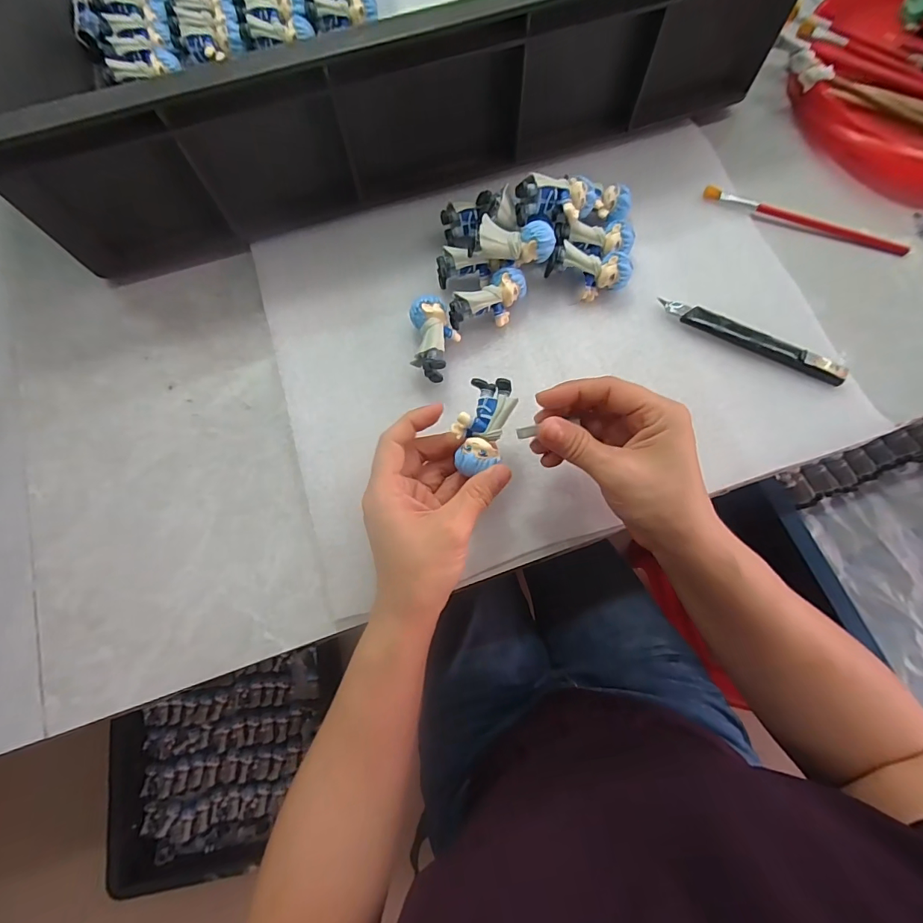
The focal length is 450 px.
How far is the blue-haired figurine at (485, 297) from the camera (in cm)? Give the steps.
Edge pixels: (450, 322), (526, 283)
Real size across the line of sight ≈ 6.4 cm
Size in the image = √((526 - 450)² + (322 - 283)²) = 85 px
Depth = focal length · real size / size in the image = 450 · 6.4 / 85 = 33.9 cm
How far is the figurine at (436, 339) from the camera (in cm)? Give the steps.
Edge pixels: (433, 295), (437, 383)
Real size across the line of sight ≈ 6.5 cm
Size in the image = √((437 - 433)² + (383 - 295)²) = 88 px
Depth = focal length · real size / size in the image = 450 · 6.5 / 88 = 33.2 cm
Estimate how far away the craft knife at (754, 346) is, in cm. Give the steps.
Edge pixels: (659, 301), (845, 378)
Real size across the line of sight ≈ 15.1 cm
Size in the image = √((845 - 659)² + (378 - 301)²) = 201 px
Depth = focal length · real size / size in the image = 450 · 15.1 / 201 = 33.8 cm
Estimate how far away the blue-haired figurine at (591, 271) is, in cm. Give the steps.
Edge pixels: (548, 264), (630, 279)
Real size across the line of sight ≈ 6.4 cm
Size in the image = √((630 - 548)² + (279 - 264)²) = 83 px
Depth = focal length · real size / size in the image = 450 · 6.4 / 83 = 34.7 cm
